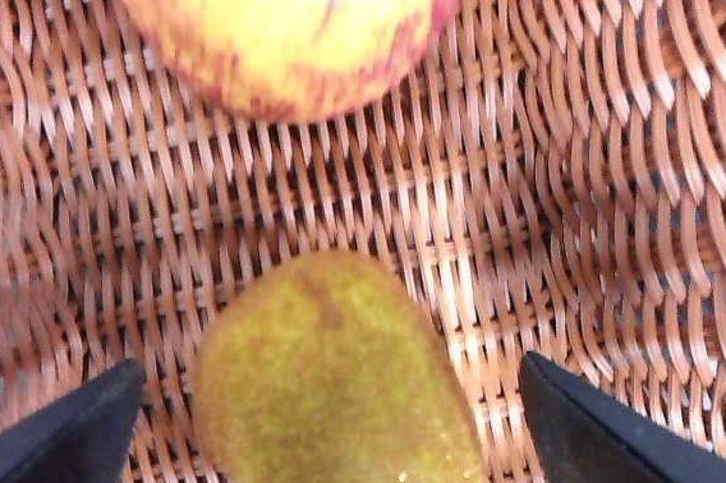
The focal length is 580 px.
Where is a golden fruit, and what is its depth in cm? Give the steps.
Pixel: (336, 399)
Edges: (193, 393), (464, 393)
Apparent size = 464 − 193 = 271 px
Actual size ≈ 5.6 cm
Depth = focal length × actual size ÷ apparent size = 580 × 5.6 ÷ 271 = 12.0 cm
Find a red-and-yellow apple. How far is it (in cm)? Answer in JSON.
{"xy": [292, 1], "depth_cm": 9.4}
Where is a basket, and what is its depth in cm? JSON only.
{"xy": [579, 180], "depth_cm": 14.7}
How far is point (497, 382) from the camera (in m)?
0.160
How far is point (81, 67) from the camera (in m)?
0.155
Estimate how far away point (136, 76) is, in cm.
15.5
